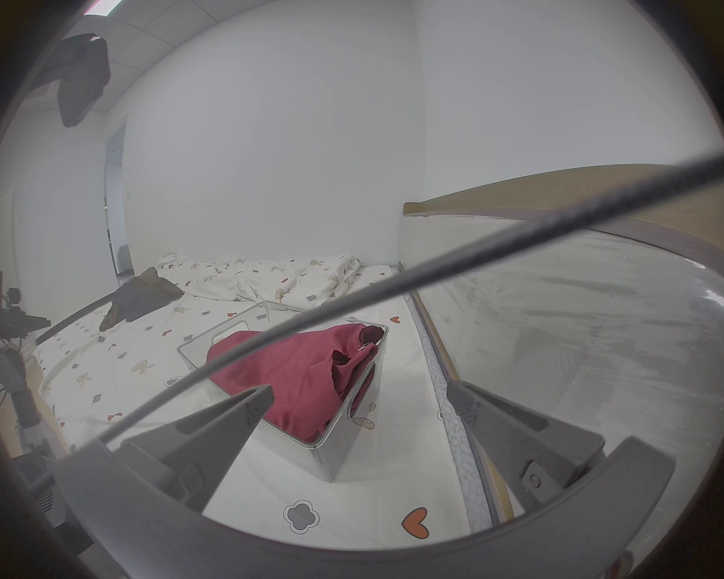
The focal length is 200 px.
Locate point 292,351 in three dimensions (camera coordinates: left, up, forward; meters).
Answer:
(0.115, -0.102, 0.309)

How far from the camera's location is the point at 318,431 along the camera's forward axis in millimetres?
185

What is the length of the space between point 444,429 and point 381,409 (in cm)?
11.8

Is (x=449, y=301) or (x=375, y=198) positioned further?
(x=375, y=198)

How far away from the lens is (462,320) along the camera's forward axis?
35.1 centimetres

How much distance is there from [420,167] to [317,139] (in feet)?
2.241

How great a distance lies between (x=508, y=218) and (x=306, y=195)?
1215mm

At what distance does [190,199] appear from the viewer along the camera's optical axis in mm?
1122

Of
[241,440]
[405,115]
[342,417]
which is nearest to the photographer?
[241,440]

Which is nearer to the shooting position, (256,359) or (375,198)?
(256,359)

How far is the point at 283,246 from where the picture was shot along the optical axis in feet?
4.195

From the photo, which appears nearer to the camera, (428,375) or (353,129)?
(428,375)

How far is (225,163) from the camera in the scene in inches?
41.01

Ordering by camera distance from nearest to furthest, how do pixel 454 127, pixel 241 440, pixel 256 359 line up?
1. pixel 241 440
2. pixel 256 359
3. pixel 454 127

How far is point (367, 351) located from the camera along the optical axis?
22.9cm

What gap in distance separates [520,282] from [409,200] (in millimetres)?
1157

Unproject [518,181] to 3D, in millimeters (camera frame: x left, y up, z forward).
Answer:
(-309, 214, 289)

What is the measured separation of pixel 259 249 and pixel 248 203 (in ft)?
1.095

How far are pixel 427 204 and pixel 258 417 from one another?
108.4cm

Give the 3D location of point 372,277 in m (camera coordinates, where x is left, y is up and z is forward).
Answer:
(-0.061, 0.071, 1.073)

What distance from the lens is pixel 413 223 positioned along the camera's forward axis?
82.9 centimetres

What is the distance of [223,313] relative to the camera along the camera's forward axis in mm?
686

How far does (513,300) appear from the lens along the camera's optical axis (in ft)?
0.672
